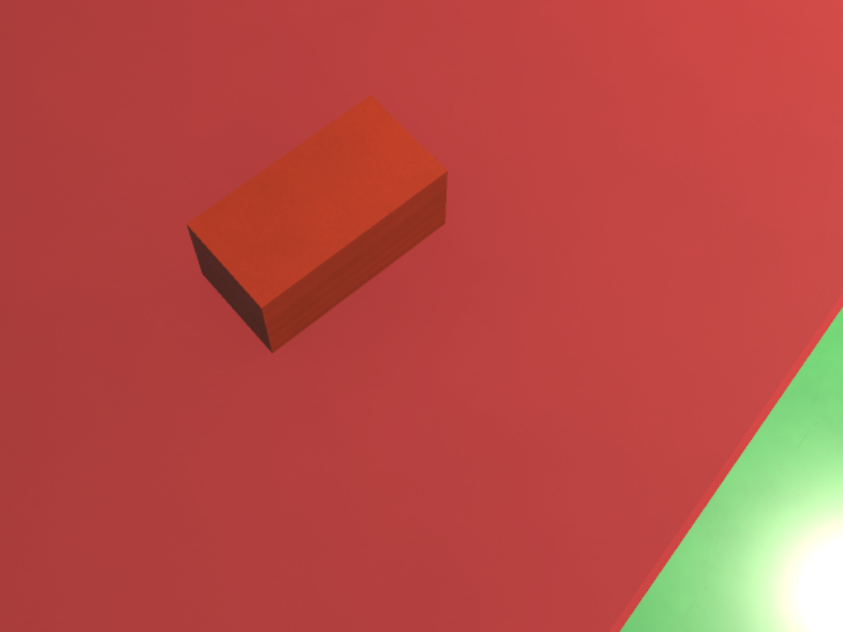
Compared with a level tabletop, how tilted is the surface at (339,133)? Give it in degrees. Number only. 0
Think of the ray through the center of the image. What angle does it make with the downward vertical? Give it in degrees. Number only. 25
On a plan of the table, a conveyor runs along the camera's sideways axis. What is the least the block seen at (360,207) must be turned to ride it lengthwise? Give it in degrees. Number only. 41
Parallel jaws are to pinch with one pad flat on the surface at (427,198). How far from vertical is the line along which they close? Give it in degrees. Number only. 90
